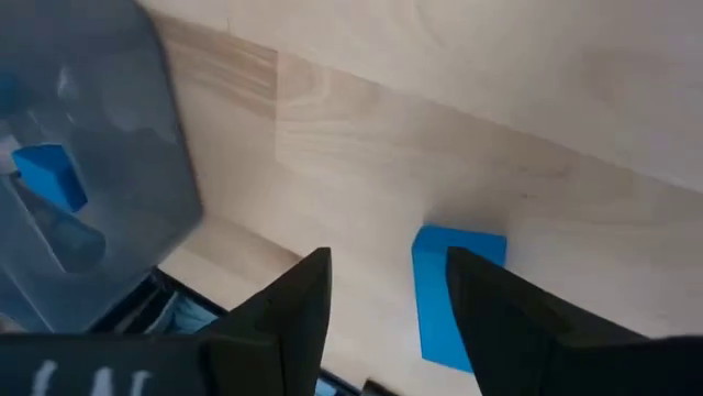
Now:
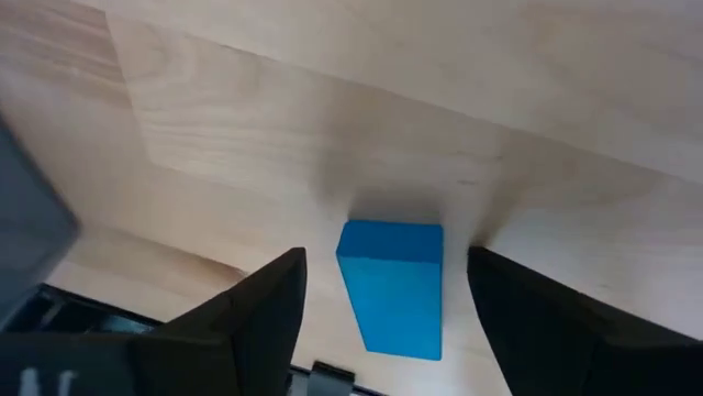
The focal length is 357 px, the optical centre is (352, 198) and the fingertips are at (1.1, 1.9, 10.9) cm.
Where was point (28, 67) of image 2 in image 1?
[214, 87]
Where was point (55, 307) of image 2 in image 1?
[155, 291]
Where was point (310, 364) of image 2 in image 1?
[362, 383]
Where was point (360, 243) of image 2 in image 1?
[431, 247]
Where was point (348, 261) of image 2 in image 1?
[419, 264]
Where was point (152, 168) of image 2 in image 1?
[275, 166]
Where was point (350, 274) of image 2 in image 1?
[420, 277]
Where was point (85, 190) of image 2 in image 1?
[218, 182]
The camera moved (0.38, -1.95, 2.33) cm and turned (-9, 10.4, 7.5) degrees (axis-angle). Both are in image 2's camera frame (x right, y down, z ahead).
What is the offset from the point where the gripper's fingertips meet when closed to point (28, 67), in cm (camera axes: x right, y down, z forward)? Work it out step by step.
In image 1: (214, 87)
Lens distortion: small
Corrected for the turn = (214, 87) rotated by (9, -10.4, -7.5) degrees = (100, 34)
Shift in x = 100 − 28 = 72 px
Pixels from centre = 100 − 352 = -252 px
Depth = (focal length × move right − pixels from centre × move ahead) ÷ shift = (357 × 0.38 − (-252) × 2.33) ÷ 72 = (135.66 − (-587.16)) ÷ 72 = 722.82 ÷ 72 = 10.0 cm
Right of the camera = (x − centre x) × depth ÷ focal length = (28 − 352) × 10.0 ÷ 357 = -9.1 cm
Down from the camera = (y − centre y) × depth ÷ focal length = (67 − 198) × 10.0 ÷ 357 = -3.7 cm
Offset = (right, down, depth) − fingertips = (-9.1, -3.7, 10.0) − (1.1, 1.9, 10.9) = (-10.2, -5.6, -0.9) cm
If I closed now, would that point be between the fingertips? no
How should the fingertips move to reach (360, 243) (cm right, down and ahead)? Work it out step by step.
In image 1: (431, 247)
Lens distortion: small
Corrected for the turn = (431, 247) rotated by (9, -10.4, -7.5) degrees = (367, 184)
Shift in y = 184 − 243 = -59 px
Pixels from centre = 184 − 198 = -14 px
Depth = (focal length × move down − pixels from centre × move ahead) ÷ shift = (357 × (-1.95) − (-14) × 2.33) ÷ (-59) = (-696.15 − (-32.62)) ÷ (-59) = -663.53 ÷ (-59) = 11.2 cm
Right of the camera = (x − centre x) × depth ÷ focal length = (360 − 352) × 11.2 ÷ 357 = 0.3 cm
Down from the camera = (y − centre y) × depth ÷ focal length = (243 − 198) × 11.2 ÷ 357 = 1.4 cm
Offset = (right, down, depth) − fingertips = (0.3, 1.4, 11.2) − (1.1, 1.9, 10.9) = (-0.8, -0.5, 0.3) cm
If I closed now, would that point be between the fingertips? yes
